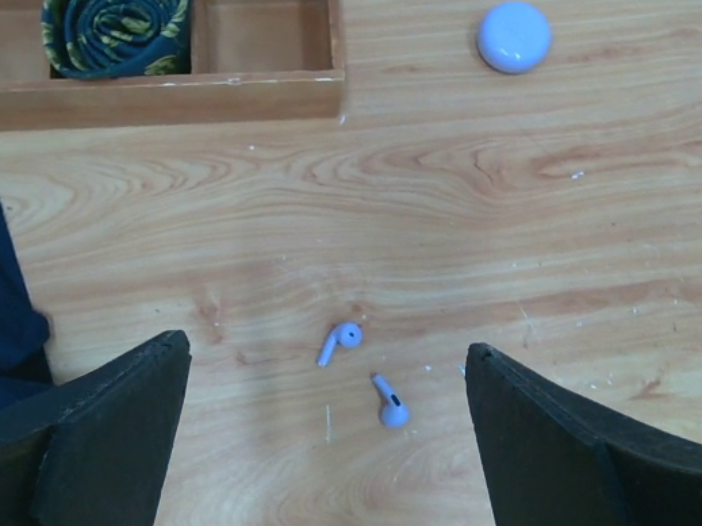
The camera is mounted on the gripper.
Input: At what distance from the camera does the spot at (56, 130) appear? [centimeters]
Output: 34.3 cm.
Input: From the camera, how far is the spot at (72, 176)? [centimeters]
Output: 33.7 cm.
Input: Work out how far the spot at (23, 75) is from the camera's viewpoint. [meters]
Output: 0.346 m.
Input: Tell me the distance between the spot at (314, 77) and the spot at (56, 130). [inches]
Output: 7.0 in.
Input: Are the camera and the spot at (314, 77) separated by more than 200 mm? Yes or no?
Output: Yes.
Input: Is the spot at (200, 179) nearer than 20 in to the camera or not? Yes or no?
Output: Yes.
